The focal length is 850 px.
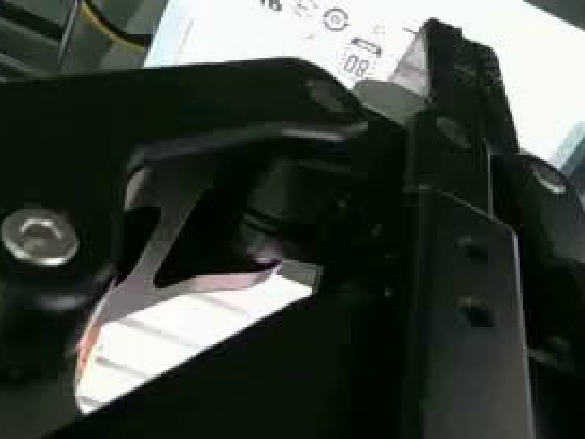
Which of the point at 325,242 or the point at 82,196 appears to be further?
the point at 325,242

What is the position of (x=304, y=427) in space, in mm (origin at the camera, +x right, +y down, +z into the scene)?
(1, 18, 76)

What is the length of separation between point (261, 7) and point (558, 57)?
0.256 ft

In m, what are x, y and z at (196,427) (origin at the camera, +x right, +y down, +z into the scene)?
(-0.008, 0.017, 0.072)

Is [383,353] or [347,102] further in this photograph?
[347,102]

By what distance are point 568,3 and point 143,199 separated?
16.6cm

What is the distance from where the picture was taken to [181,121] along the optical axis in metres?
0.098

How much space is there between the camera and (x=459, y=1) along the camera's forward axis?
0.208 metres

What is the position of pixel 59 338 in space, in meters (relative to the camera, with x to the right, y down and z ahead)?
(-0.019, 0.010, 0.075)

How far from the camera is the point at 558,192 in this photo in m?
0.116

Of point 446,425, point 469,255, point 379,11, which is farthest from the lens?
point 379,11

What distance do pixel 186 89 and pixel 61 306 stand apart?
0.038 meters

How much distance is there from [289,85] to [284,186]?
0.045 ft

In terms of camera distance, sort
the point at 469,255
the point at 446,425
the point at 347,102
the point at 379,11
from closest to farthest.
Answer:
1. the point at 446,425
2. the point at 469,255
3. the point at 347,102
4. the point at 379,11

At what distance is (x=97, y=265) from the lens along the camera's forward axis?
3.01 inches

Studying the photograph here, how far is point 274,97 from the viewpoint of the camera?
0.354 ft

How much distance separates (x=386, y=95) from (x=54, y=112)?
57 mm

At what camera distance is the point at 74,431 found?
7.0cm

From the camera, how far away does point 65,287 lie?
7.3cm

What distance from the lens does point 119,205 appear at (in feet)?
0.273

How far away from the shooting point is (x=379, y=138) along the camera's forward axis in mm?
112

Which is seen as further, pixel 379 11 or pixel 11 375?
pixel 379 11

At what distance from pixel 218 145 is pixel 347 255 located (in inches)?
0.93
